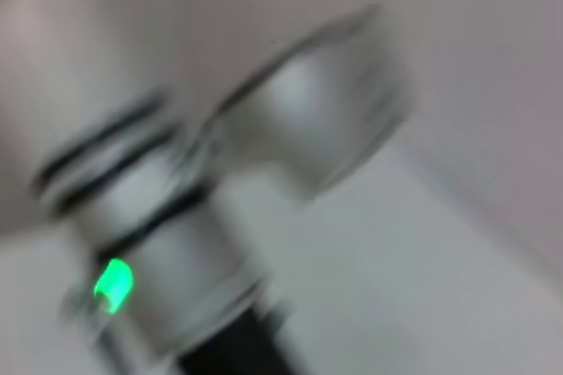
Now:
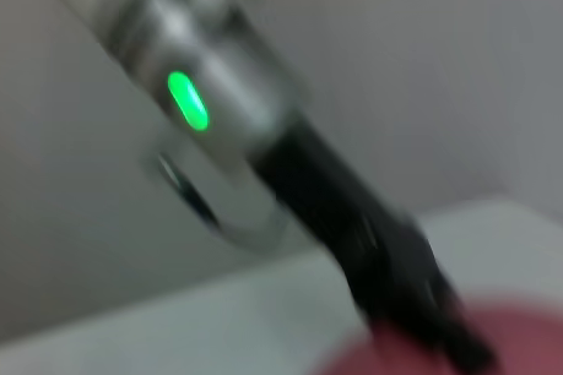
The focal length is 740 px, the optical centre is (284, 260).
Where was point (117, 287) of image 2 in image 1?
[0, 205]
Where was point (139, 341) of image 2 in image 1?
[26, 303]
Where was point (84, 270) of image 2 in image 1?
out of view
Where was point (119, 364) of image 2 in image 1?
[6, 329]
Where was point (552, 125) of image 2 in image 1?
[431, 105]
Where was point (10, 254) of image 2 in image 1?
out of view
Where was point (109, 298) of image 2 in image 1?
out of view
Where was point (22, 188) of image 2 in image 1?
out of view
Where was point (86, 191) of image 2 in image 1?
out of view
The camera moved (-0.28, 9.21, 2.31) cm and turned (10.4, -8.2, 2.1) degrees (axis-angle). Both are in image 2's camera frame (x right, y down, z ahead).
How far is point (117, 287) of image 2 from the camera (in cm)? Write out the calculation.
Same point in image 1: (0, 205)
Lens distortion: small
Without the rotation = (0, 205) rotated by (-10.4, 8.2, -2.1) degrees = (116, 348)
Parallax in y = 348 - 287 = 61 px
Pixels from centre = 348 - 260 = 88 px
Depth = (focal length * move down - pixels from centre * move ahead) / parallax = (740 * 9.21 - 88 * 2.31) / 61 = (6815.4 - 203.28) / 61 = 6612.12 / 61 = 108.4 cm
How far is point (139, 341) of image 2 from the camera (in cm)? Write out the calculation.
Same point in image 1: (26, 303)
Lens distortion: small
Without the rotation = (26, 303) rotated by (-10.4, 8.2, -2.1) degrees = (139, 444)
Parallax in y = 444 - 341 = 103 px
Pixels from centre = 444 - 260 = 184 px
Depth = (focal length * move down - pixels from centre * move ahead) / parallax = (740 * 9.21 - 184 * 2.31) / 103 = (6815.4 - 425.04) / 103 = 6390.36 / 103 = 62.0 cm
